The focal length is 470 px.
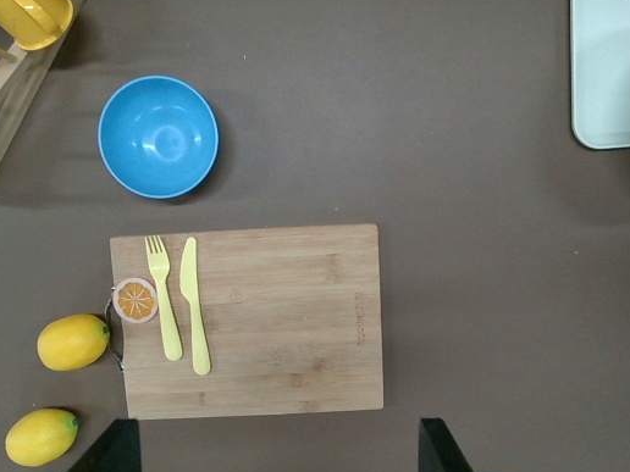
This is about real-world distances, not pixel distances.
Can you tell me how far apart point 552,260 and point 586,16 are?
296 millimetres

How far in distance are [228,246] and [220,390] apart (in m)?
0.18

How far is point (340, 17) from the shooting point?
570 millimetres

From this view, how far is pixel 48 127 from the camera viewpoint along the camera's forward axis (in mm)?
575

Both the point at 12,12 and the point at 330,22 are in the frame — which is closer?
the point at 12,12

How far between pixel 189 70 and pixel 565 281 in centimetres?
53.4

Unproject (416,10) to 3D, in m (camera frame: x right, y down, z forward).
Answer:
(0.121, -0.269, 0.570)

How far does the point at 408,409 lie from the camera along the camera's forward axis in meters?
0.60

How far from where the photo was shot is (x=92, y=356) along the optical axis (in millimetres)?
556

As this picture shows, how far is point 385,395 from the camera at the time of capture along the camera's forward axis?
1.980ft

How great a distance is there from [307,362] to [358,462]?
0.509 ft

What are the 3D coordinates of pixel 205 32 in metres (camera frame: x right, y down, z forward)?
(-0.131, -0.244, 0.569)

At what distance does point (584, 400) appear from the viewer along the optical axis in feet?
1.99

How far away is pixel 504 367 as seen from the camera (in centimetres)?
60.3

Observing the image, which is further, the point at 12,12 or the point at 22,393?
the point at 22,393

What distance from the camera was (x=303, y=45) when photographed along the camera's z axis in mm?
572

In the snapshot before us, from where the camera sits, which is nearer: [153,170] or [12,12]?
[12,12]

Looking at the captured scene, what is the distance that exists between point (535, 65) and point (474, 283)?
275mm

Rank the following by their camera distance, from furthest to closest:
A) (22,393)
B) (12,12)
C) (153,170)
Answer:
(22,393), (153,170), (12,12)

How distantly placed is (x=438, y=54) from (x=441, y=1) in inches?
2.39

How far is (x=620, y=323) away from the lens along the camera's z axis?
60.1 cm

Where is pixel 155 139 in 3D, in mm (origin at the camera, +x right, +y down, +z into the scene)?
(-190, -115, 564)

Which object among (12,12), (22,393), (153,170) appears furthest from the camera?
(22,393)
